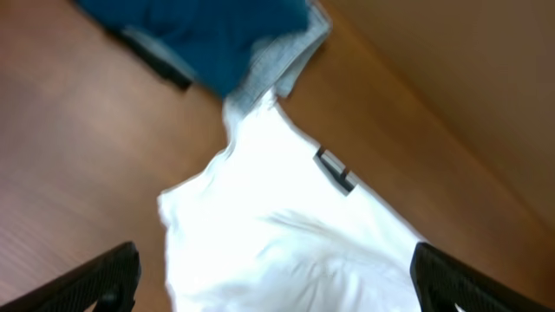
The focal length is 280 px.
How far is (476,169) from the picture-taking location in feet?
1.760

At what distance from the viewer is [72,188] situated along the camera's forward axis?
33.7 cm

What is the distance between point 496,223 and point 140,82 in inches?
26.46

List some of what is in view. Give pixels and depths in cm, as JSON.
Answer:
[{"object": "blue garment", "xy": [218, 35], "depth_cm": 34.0}]

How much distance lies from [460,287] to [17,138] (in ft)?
1.428

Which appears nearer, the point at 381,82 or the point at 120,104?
the point at 120,104

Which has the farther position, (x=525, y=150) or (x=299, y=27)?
(x=525, y=150)

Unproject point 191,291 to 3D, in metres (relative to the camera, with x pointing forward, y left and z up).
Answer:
(0.369, 0.115, -0.178)

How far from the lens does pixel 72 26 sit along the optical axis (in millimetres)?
348

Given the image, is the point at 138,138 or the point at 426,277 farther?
the point at 138,138

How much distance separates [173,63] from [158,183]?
0.156 metres

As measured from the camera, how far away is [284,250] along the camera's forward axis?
411 millimetres

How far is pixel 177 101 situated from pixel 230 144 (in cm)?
9.1

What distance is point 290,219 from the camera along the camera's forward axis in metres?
0.417

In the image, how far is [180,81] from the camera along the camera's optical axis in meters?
0.377

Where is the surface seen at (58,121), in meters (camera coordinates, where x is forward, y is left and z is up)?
(0.337, 0.266, 0.042)

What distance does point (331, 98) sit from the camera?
45.1cm

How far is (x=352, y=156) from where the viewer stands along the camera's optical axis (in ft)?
1.496
